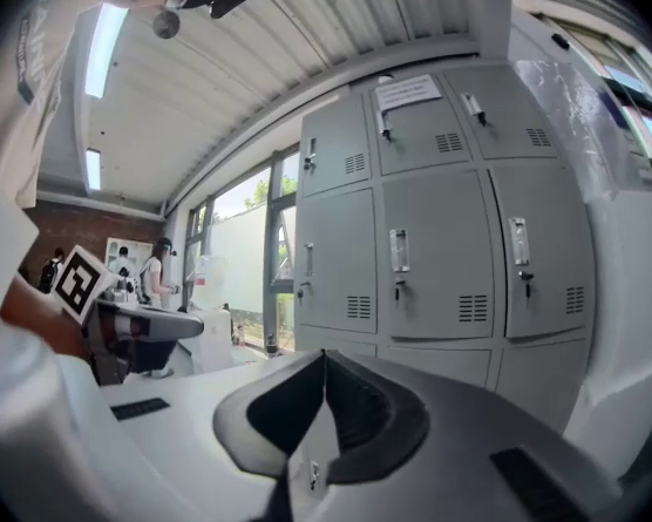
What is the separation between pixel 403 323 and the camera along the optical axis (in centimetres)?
40.7

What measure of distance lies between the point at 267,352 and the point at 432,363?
1.56m

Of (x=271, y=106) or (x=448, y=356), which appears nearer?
(x=448, y=356)

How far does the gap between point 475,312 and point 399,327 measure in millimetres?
188

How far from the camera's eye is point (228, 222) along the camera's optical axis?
2335 mm

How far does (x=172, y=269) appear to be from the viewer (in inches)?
110.01

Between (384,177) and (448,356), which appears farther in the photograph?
(384,177)

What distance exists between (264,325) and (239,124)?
7.598 feet

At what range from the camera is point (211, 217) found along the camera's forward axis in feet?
8.79

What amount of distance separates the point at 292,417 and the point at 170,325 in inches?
7.34

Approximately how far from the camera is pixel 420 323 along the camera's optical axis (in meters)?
0.39

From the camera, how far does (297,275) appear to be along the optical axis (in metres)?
0.60

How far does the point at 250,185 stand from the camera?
2170 mm

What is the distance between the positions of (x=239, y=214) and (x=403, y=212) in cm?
226.2

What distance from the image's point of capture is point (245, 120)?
1.66 m

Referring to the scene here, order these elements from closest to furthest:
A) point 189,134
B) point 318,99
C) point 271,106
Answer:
point 318,99, point 271,106, point 189,134

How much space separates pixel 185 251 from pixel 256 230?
7.558ft

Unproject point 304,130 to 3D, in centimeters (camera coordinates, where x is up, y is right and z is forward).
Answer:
(57.3, -9.6, 67.4)

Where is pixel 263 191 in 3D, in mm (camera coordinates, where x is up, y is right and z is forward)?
(838, -758, 1997)

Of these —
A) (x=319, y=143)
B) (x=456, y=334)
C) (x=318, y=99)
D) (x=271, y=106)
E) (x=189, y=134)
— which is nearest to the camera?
(x=456, y=334)

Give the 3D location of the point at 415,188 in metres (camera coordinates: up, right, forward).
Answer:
(0.197, 0.241, 0.428)

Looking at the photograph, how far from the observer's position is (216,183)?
241.6cm
